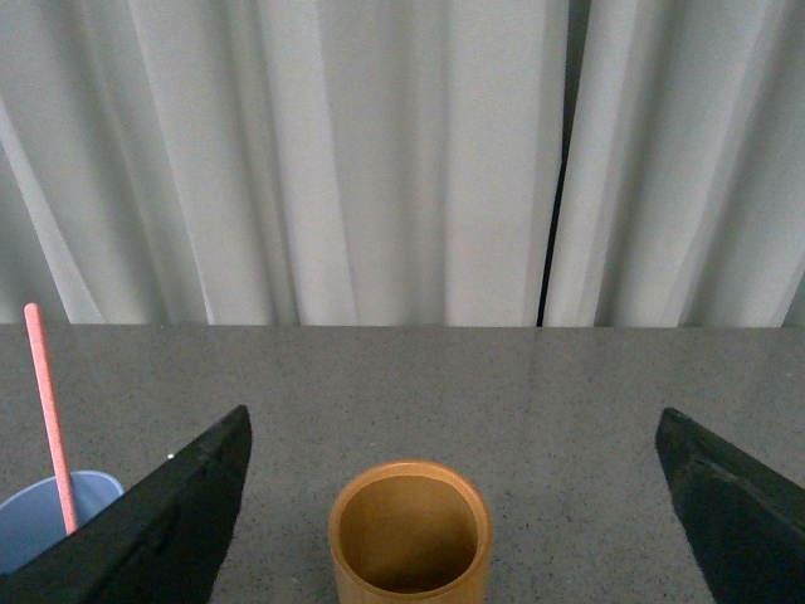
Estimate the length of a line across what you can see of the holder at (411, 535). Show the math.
Actual size: about 8.2 cm
Edge pixels: (328, 532), (492, 532)
Size in pixels = 492 - 328 = 164 px
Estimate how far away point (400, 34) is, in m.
0.503
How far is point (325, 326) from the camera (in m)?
0.650
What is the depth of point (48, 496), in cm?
30.6
